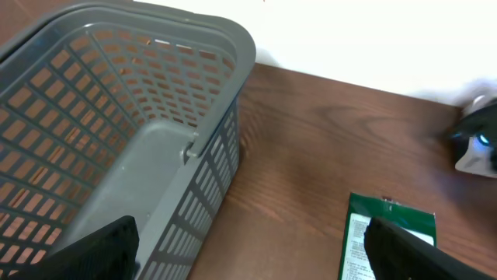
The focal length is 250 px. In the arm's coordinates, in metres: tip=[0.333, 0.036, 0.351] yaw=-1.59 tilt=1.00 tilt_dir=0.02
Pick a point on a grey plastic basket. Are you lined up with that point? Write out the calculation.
Grey plastic basket: pixel (194, 92)
Spot straight below the gripper: (262, 277)
Gap right in the picture ~ -0.104 m
Gap up in the picture ~ 0.261 m
Picture right, in the arm's axes = (cos(yaw), sin(yaw)) = (cos(-1.59), sin(-1.59)) = (-0.019, -1.000)
Picture up, in the arm's axes = (-sin(yaw), cos(yaw)) = (1.000, -0.019)
Move = gap right * picture right + gap up * picture up = -0.104 * (-0.019, -1.000) + 0.261 * (1.000, -0.019) = (0.263, 0.099) m
New position = tip + move = (0.333, 0.036) + (0.263, 0.099) = (0.596, 0.135) m
Length of the move = sqrt(0.263**2 + 0.099**2) = 0.281 m
Lined up (within 0.02 m)? 0.281 >= 0.02, so no
